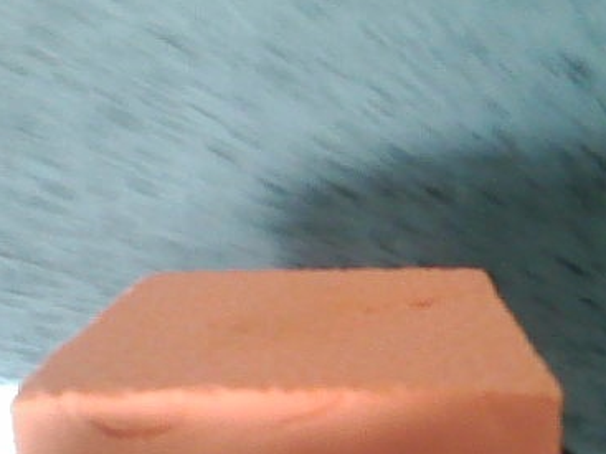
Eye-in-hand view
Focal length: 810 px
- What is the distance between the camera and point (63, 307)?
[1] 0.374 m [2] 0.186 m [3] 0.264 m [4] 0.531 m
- 2
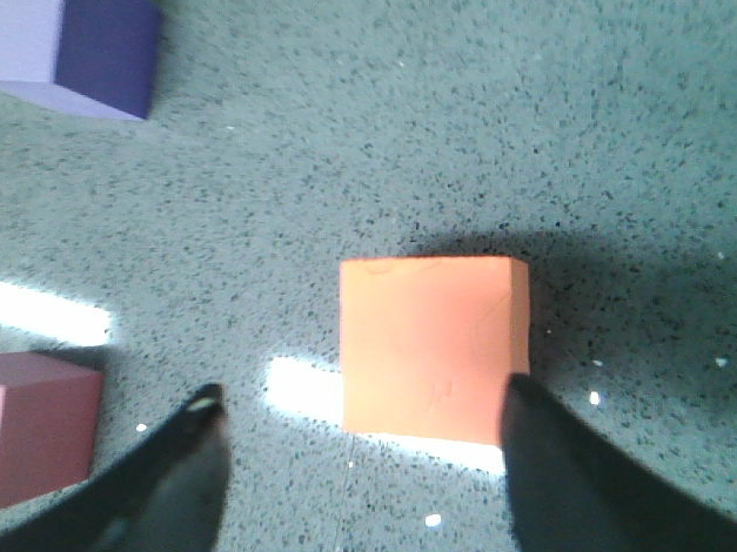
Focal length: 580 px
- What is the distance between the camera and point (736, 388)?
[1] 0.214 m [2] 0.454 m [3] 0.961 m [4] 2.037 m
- 1
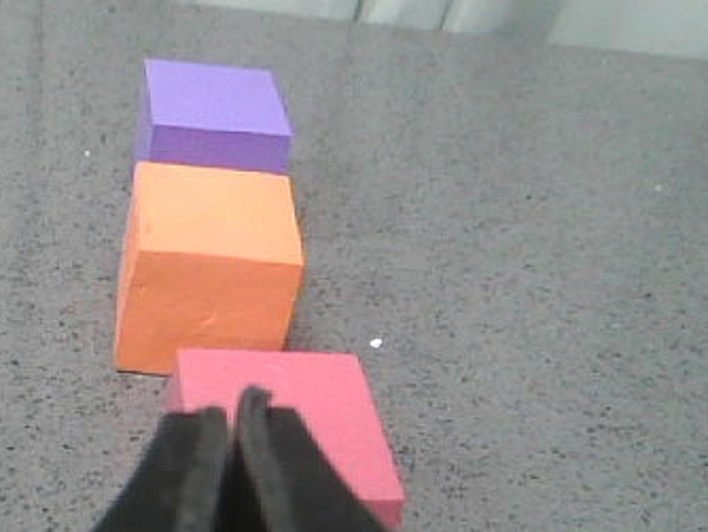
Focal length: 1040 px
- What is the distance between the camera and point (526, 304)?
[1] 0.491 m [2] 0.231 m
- 1
